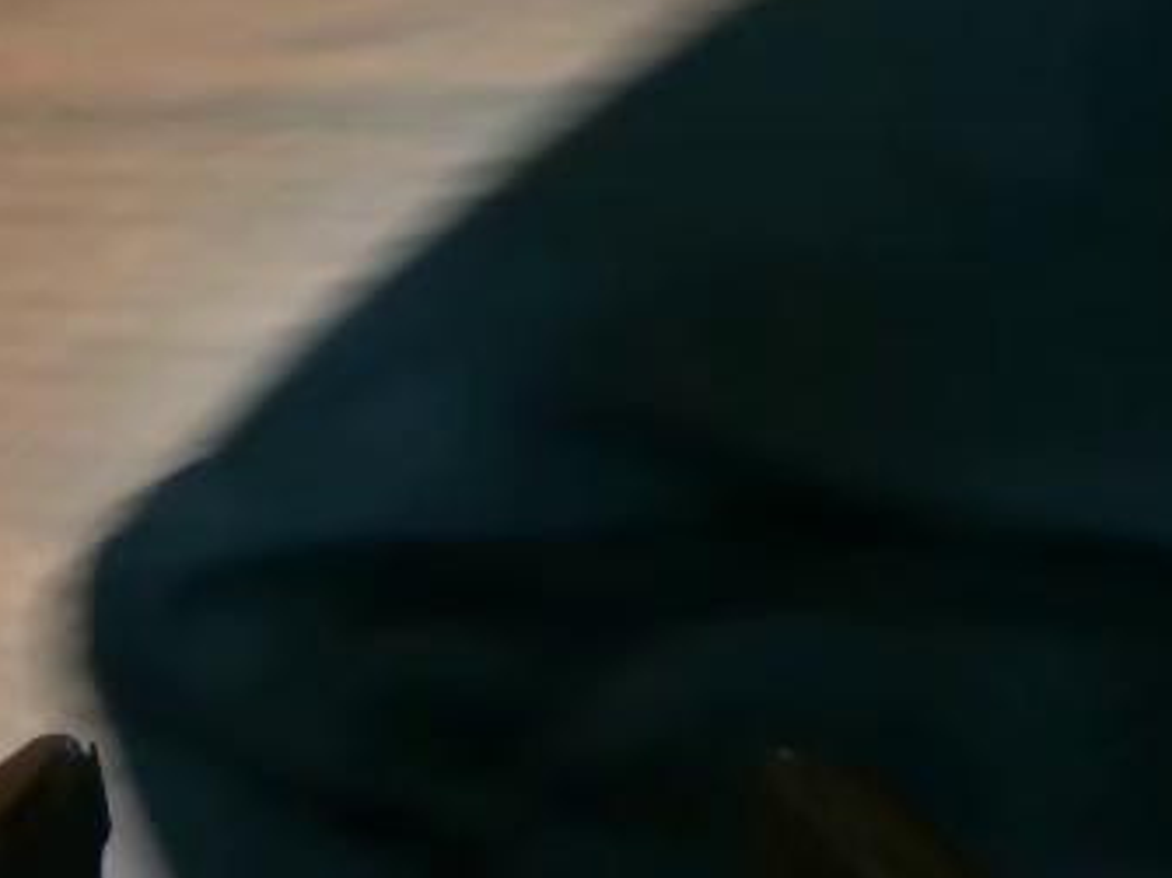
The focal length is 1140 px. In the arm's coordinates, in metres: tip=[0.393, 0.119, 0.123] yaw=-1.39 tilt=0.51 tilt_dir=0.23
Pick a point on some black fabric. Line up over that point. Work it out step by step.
Black fabric: at (932, 428)
Spot straight below the gripper: (439, 613)
Gap right in the picture ≈ 0.095 m
Gap up in the picture ≈ 0.036 m
Picture right, in the arm's axes = (cos(yaw), sin(yaw)) = (cos(-1.39), sin(-1.39)) = (0.180, -0.984)
Picture up, in the arm's axes = (-sin(yaw), cos(yaw)) = (0.984, 0.180)
Move = gap right * picture right + gap up * picture up = 0.095 * (0.180, -0.984) + 0.036 * (0.984, 0.180) = (0.053, -0.087) m
Target = tip + move = (0.393, 0.119) + (0.053, -0.087) = (0.446, 0.032) m
Length of the move = sqrt(0.053^2 + (-0.087)^2) = 0.102 m
Lined up before the move (within 0.02 m)? 0.102 >= 0.02, so no
